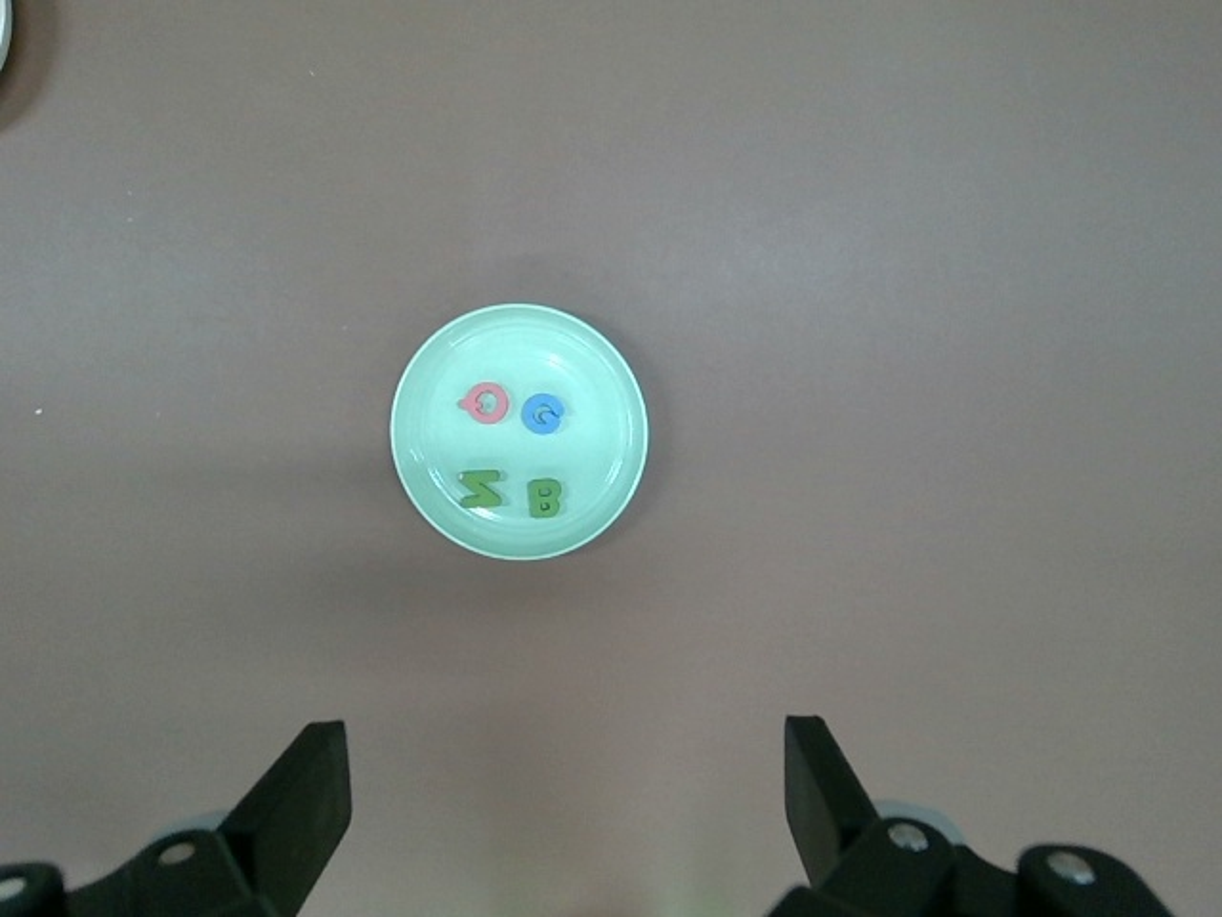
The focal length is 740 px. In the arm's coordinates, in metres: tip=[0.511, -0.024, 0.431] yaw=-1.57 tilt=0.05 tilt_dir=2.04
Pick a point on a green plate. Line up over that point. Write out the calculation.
Green plate: pixel (520, 425)
Spot straight below the gripper: (621, 462)
Gap right in the image ≈ -0.081 m
Gap up in the image ≈ 0.029 m
Image right, in the arm's axes = (cos(yaw), sin(yaw)) = (cos(-1.57), sin(-1.57)) = (0.001, -1.000)
Image up, in the arm's axes = (-sin(yaw), cos(yaw)) = (1.000, 0.001)
Move = gap right × image right + gap up × image up = -0.081 × (0.001, -1.000) + 0.029 × (1.000, 0.001) = (0.029, 0.081) m
Goal = tip + move = (0.511, -0.024) + (0.029, 0.081) = (0.540, 0.057) m
Distance to move = √(0.029² + 0.081²) = 0.086 m
Lined up to begin with (within 0.02 m)? 0.086 ≥ 0.02, so no
